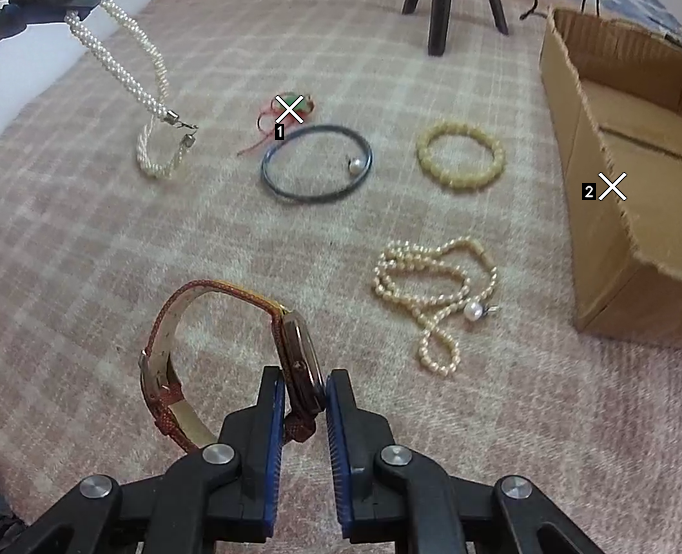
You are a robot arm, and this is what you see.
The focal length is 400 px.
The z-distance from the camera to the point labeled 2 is 136 mm.
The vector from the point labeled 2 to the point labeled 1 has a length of 225 mm.
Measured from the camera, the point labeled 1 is 276 mm away.
